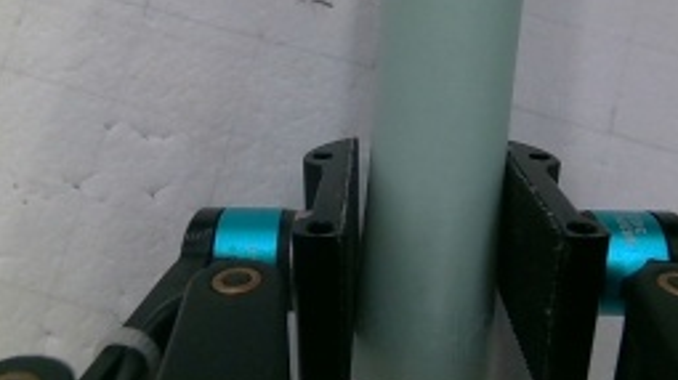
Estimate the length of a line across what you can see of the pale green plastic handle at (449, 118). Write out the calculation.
Physical span ≈ 1.8 cm
Endpoints: (375, 113), (505, 122)
Apparent span = √((505 − 375)² + (122 − 113)²) = 130 px
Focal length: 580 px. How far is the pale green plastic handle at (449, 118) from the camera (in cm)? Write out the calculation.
Distance = focal length × physical span / apparent span = 580 × 1.8 / 130 = 8.0 cm
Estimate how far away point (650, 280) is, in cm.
6.6
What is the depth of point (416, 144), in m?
0.077
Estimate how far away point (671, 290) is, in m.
0.065
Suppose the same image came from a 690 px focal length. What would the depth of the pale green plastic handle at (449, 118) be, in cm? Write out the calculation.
Distance = focal length × physical span / apparent span = 690 × 1.8 / 130 = 9.6 cm
